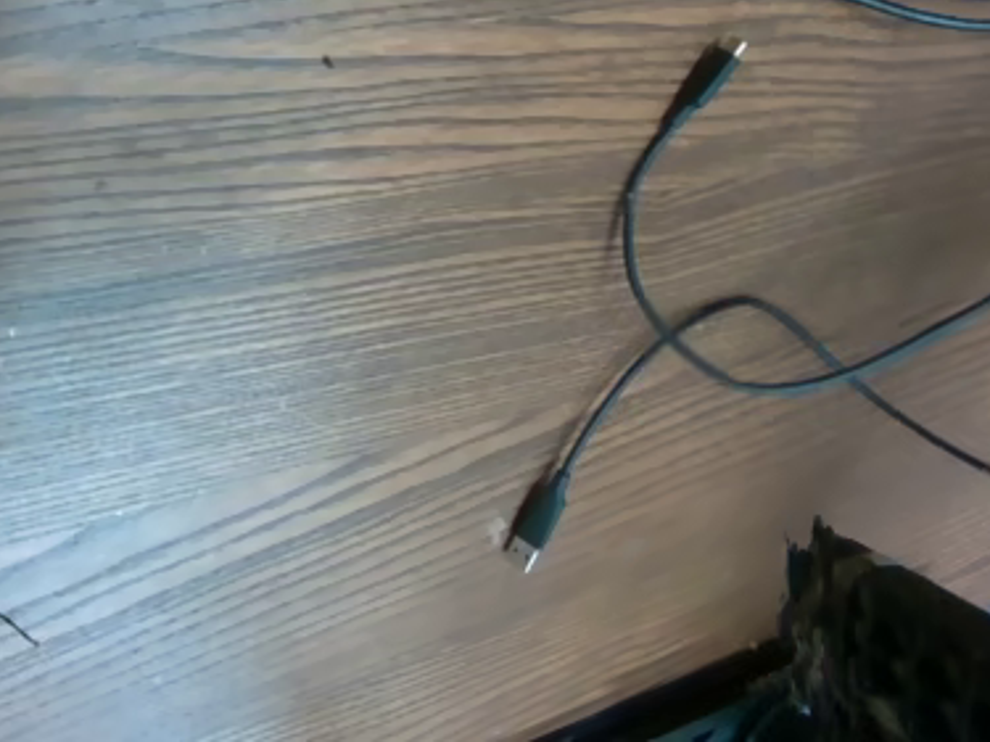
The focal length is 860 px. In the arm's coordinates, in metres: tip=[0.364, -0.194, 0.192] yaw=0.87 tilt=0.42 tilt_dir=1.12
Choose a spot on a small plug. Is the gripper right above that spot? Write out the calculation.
Small plug: at (545, 503)
Where the gripper would land: (134, 167)
Error right in the image ≈ 0.165 m
Error up in the image ≈ -0.169 m
Image right, in the arm's axes = (cos(yaw), sin(yaw)) = (cos(0.87), sin(0.87)) = (0.645, 0.764)
Image up, in the arm's axes = (-sin(yaw), cos(yaw)) = (-0.764, 0.645)
Move = error right × image right + error up × image up = 0.165 × (0.645, 0.764) + (-0.169) × (-0.764, 0.645) = (0.236, 0.017) m
Target = tip + move = (0.364, -0.194) + (0.236, 0.017) = (0.600, -0.177) m
Length of the move = √(0.236² + 0.017²) = 0.237 m
Lined up (within 0.02 m)? 0.237 ≥ 0.02, so no
